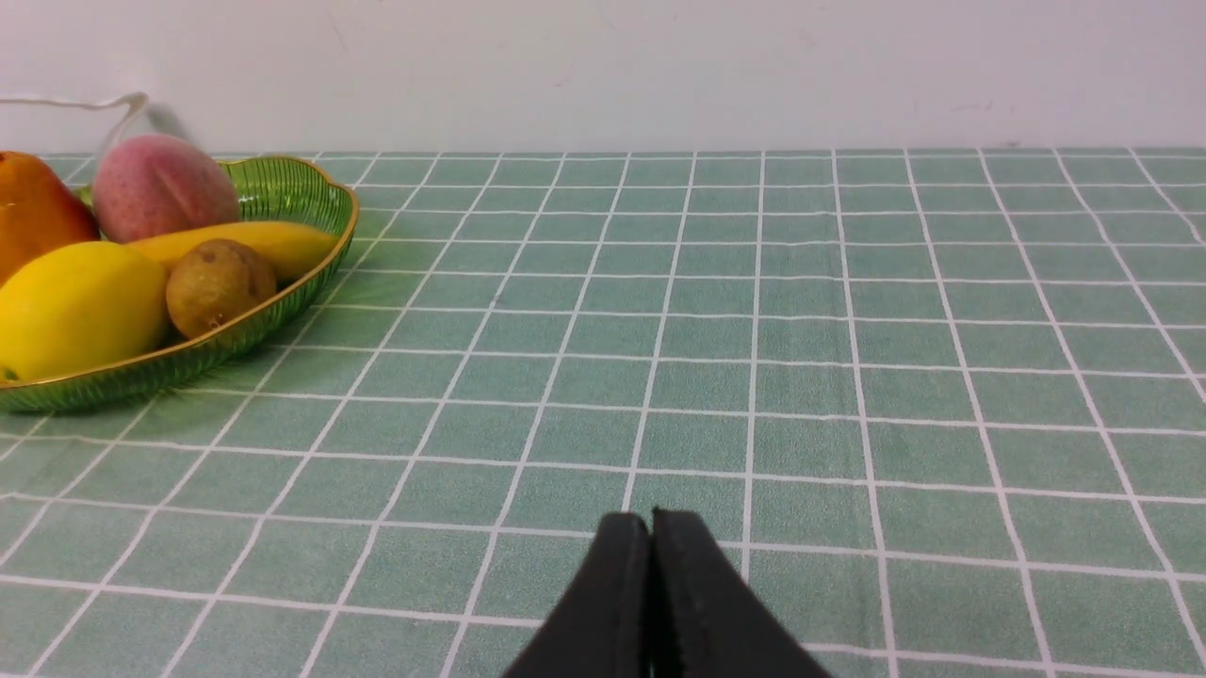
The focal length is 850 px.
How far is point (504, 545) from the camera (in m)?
0.335
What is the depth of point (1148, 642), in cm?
28.6
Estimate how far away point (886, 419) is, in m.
0.381
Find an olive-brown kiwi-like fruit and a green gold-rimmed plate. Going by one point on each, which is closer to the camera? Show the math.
Olive-brown kiwi-like fruit: pixel (220, 286), depth ≈ 42.0 cm
Green gold-rimmed plate: pixel (282, 185), depth ≈ 55.7 cm
Depths: 42.0 < 55.7
Answer: olive-brown kiwi-like fruit
